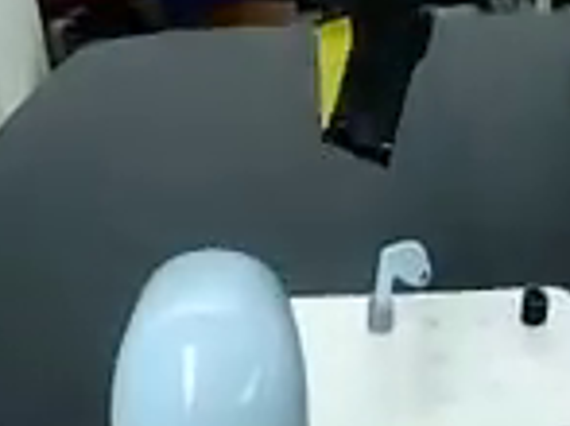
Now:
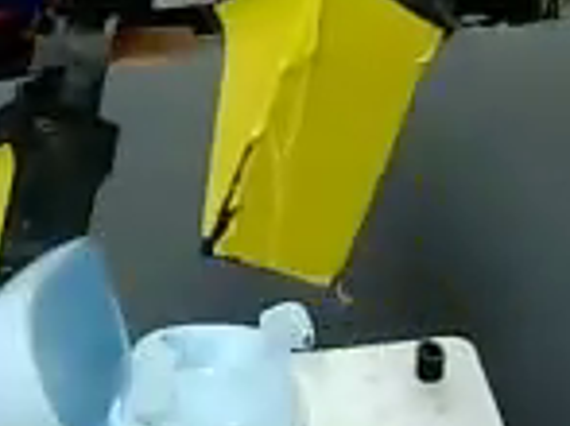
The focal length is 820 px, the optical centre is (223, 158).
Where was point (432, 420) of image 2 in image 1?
[531, 364]
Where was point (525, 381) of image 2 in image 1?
out of view
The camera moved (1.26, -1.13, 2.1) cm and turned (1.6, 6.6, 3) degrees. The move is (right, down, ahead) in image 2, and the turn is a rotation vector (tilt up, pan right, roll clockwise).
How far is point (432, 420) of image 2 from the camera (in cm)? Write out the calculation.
Match in image 1: (531, 364)
Lens distortion: too large to triangulate
Depth ≈ 26.2 cm
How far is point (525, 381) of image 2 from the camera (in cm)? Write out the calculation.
Match in image 1: out of view, so can't triangulate
Depth ≈ 28.4 cm
